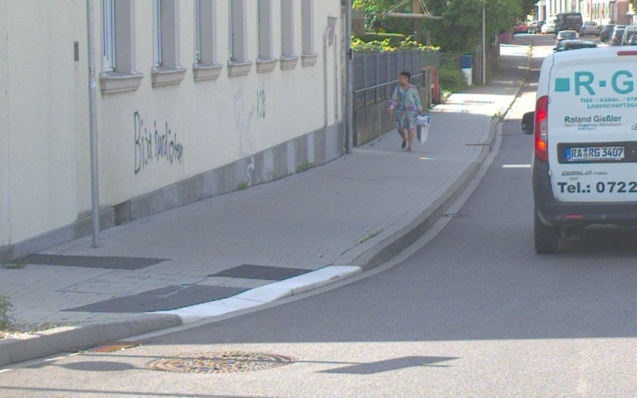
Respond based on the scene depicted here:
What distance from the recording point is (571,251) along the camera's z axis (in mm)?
18270

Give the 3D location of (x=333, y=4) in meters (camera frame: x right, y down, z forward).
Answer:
(0.27, -3.35, 35.93)

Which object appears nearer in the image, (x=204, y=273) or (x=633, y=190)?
(x=204, y=273)

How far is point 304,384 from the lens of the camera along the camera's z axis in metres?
10.5

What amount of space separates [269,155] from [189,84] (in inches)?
219

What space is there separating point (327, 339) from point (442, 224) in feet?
33.1

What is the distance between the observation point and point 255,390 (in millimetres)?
10248

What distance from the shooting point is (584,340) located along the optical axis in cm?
1196

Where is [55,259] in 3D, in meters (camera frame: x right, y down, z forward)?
(-2.13, 0.49, 16.88)

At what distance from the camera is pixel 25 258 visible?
1694 cm

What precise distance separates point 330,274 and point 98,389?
620cm

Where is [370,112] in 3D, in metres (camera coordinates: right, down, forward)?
(1.07, -1.75, 42.36)

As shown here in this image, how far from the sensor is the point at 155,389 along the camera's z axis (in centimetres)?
1033

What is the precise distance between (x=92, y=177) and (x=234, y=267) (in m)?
2.83

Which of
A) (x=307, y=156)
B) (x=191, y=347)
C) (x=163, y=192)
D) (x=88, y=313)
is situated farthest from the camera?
(x=307, y=156)

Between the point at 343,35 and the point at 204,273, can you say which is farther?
the point at 343,35

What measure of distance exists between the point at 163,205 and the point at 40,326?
937 cm

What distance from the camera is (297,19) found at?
31.7 meters

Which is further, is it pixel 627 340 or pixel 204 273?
pixel 204 273

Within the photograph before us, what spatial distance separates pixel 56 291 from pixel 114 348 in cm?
261

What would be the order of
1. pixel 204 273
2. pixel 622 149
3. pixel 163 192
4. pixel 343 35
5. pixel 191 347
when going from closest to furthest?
1. pixel 191 347
2. pixel 204 273
3. pixel 622 149
4. pixel 163 192
5. pixel 343 35

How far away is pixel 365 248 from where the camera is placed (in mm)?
18310

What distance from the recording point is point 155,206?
70.9ft
